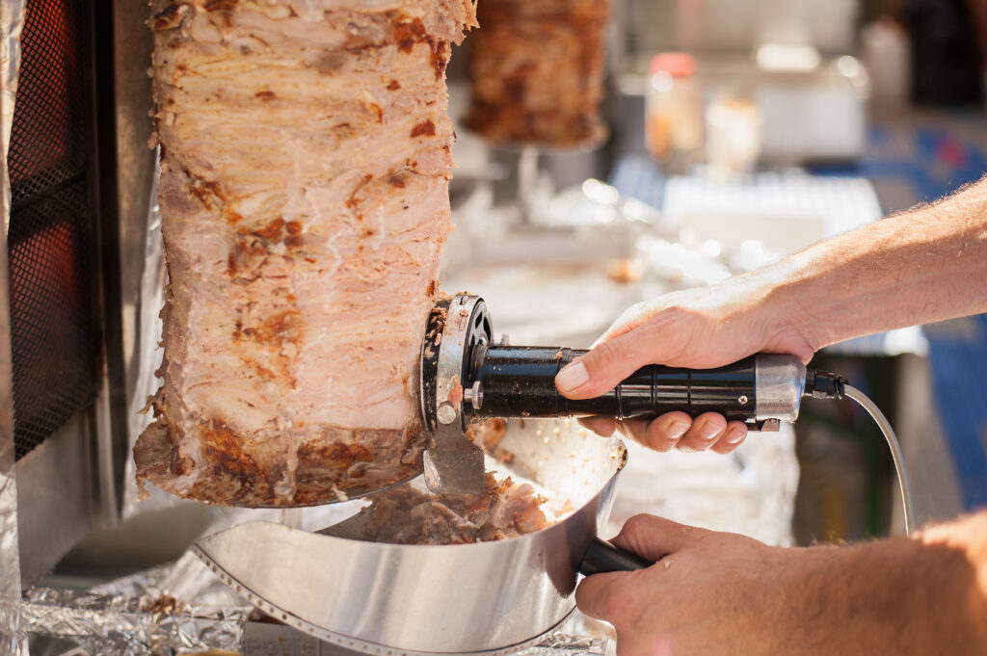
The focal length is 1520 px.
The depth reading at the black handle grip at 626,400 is 81 cm.
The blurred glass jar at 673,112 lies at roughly 252 cm from the camera.
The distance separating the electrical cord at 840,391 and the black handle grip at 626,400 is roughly 12 cm.
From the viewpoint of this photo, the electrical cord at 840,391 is 82 cm away.
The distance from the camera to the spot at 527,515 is 83 cm.
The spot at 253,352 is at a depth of 77 cm.
